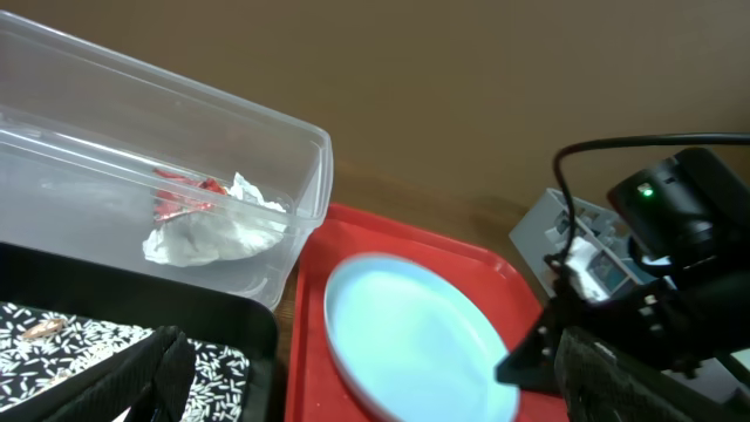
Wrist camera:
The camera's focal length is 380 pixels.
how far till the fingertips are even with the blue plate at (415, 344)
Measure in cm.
18 centimeters

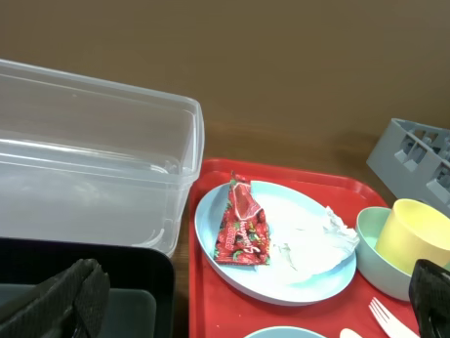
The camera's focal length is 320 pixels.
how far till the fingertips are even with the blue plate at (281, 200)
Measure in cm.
29 centimeters

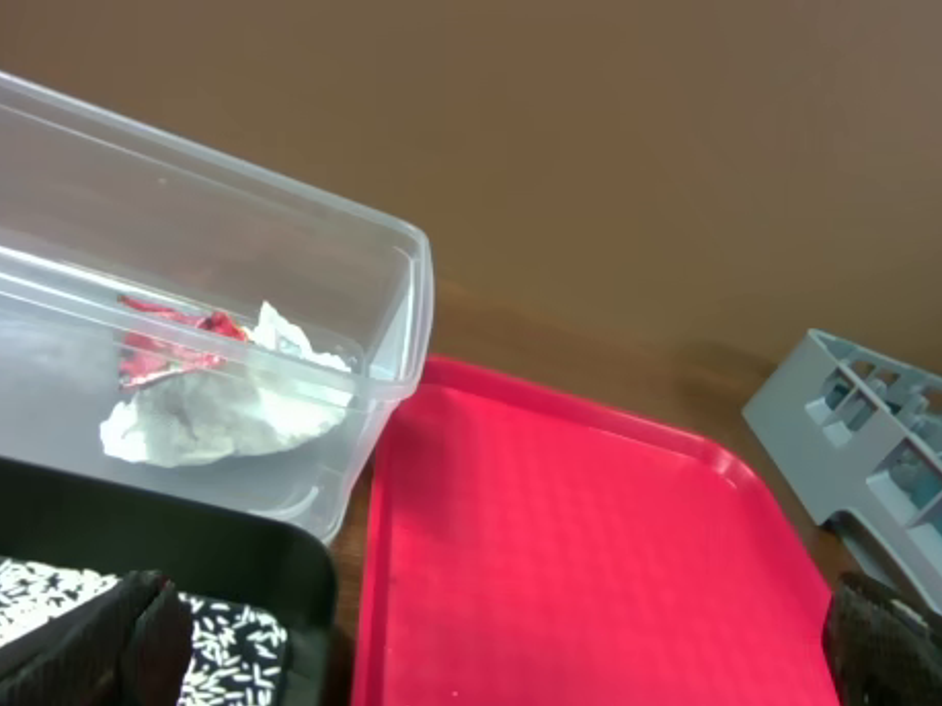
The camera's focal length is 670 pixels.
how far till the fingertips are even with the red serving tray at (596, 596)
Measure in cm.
19 centimeters

